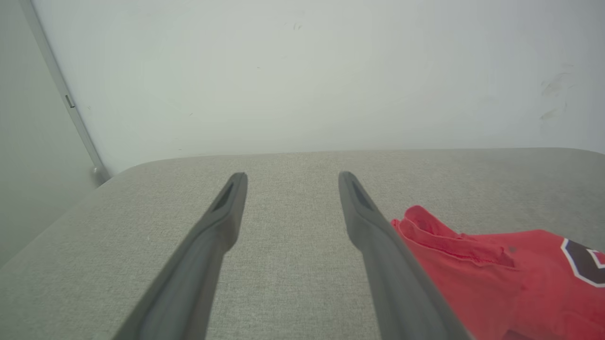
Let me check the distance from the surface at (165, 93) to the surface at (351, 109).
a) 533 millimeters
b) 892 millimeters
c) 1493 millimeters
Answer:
a) 533 millimeters
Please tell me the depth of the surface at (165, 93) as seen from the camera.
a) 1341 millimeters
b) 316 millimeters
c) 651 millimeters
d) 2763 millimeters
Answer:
c) 651 millimeters
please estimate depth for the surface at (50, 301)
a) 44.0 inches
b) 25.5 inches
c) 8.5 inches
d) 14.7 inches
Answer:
c) 8.5 inches
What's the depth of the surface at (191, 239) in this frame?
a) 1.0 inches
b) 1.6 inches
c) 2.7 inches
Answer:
c) 2.7 inches
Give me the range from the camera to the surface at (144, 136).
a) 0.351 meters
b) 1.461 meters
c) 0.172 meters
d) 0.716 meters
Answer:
d) 0.716 meters
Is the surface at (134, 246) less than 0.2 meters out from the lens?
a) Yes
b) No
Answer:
b) No
